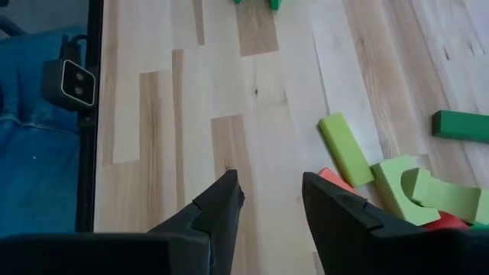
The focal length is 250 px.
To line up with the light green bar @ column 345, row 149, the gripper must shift right.
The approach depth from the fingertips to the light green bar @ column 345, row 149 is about 13 cm.
